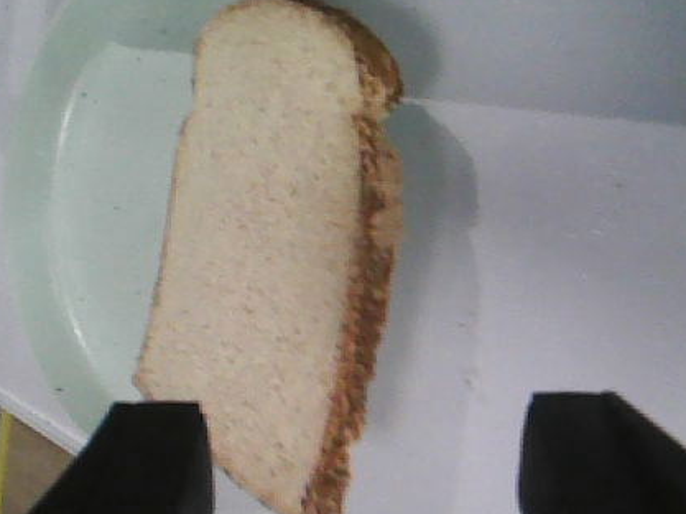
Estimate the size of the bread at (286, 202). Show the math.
True span ≈ 13.6 cm
Edge pixels: (236, 481), (323, 3)
Span in the image = √((323 − 236)² + (481 − 3)²) = 486 px
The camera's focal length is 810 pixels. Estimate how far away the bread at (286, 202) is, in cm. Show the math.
Distance from the camera = focal length × true span / span in the image = 810 × 13.6 / 486 = 22.7 cm
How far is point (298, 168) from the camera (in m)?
0.225
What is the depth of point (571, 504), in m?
0.089
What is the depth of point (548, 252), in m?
0.218
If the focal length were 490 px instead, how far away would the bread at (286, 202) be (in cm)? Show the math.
Distance from the camera = focal length × true span / span in the image = 490 × 13.6 / 486 = 13.7 cm
